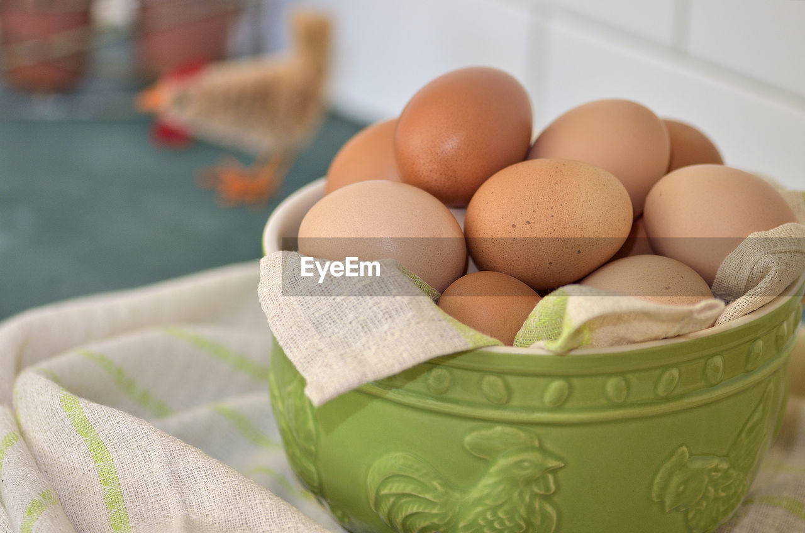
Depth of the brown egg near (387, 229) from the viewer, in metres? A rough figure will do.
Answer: Around 0.41 m
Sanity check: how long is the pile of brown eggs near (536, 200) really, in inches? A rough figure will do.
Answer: Around 7 in
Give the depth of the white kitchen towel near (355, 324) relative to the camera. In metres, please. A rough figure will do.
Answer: Around 0.38 m
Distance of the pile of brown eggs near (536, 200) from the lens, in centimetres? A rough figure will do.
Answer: Around 41 cm
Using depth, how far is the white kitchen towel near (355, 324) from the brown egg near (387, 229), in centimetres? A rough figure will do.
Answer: Around 5 cm
